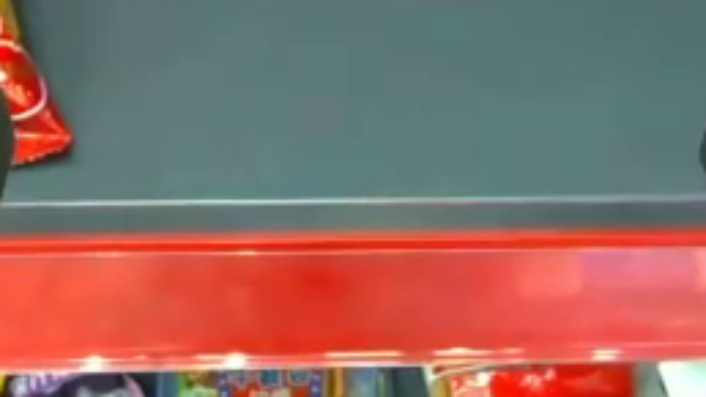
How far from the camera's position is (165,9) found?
0.275 meters

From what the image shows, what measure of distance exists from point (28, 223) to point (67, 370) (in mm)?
41

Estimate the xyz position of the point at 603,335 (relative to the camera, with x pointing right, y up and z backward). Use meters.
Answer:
(0.063, -0.035, -0.233)

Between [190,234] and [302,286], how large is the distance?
3.0 centimetres

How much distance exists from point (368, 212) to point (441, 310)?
0.102 feet

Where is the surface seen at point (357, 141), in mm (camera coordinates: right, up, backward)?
(1, 15, -236)

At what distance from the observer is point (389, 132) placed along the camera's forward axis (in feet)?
0.784

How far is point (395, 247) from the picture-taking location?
0.218 meters

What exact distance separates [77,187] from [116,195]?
1.1 cm

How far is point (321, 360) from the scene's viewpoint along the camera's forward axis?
0.229 meters

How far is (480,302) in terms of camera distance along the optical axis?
0.740 feet

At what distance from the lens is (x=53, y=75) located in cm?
24.9

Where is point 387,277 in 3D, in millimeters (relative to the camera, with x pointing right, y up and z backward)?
(8, -19, -220)

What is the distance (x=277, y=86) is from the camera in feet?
0.825

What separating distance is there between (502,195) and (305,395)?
355 mm

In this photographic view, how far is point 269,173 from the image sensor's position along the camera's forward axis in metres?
0.226

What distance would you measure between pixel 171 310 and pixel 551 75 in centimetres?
12.6

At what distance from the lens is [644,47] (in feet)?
0.894
